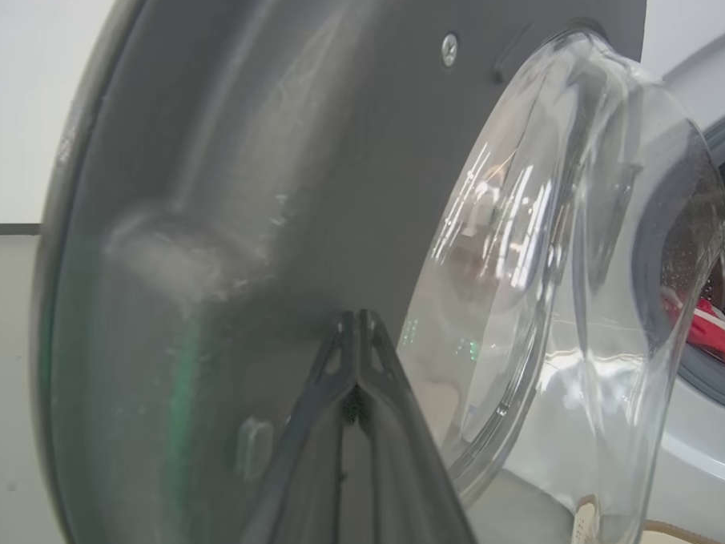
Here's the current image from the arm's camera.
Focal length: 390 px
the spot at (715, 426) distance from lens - 42.1 cm
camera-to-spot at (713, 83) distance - 35.1 cm
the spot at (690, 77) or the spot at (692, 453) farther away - The spot at (692, 453)
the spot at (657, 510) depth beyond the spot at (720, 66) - 12.3 cm
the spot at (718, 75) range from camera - 34.8 cm
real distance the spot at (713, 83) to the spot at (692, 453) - 39.5 cm
